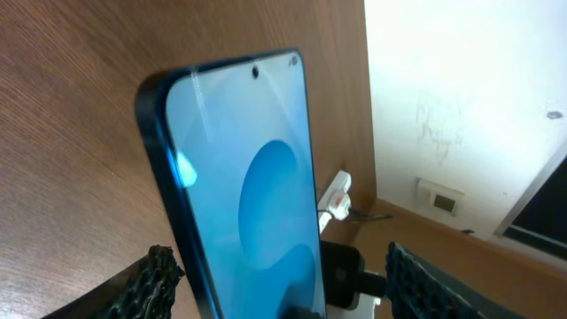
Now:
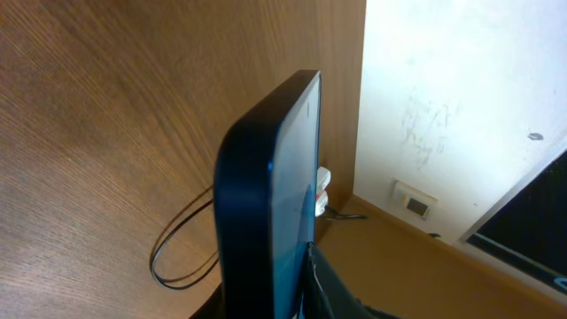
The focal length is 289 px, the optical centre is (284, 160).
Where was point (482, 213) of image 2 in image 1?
[514, 203]
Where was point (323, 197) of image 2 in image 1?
[345, 200]
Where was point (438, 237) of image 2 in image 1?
[471, 233]
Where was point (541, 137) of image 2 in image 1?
[561, 115]
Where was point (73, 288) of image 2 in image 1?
hidden
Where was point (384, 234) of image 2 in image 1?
[414, 235]
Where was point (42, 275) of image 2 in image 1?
[92, 281]
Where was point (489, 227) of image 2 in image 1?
[525, 216]
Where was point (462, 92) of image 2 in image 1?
[470, 81]
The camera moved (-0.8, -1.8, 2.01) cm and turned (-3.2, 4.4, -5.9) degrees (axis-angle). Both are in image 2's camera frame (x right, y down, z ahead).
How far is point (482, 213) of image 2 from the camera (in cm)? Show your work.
Match in image 1: (514, 203)
Lens distortion: small
Without the rotation = (514, 203) rotated by (3.2, -4.4, 5.9) degrees = (474, 206)
Shift in x = 474 − 482 = -8 px, too small to triangulate
Estimated depth ≈ 72.9 cm
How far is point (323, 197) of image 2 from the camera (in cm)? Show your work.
Match in image 1: (345, 200)
Lens distortion: small
Without the rotation = (345, 200) rotated by (3.2, -4.4, 5.9) degrees = (318, 188)
Shift in y = 188 − 197 = -9 px, too small to triangulate
Estimated depth ≈ 63.2 cm
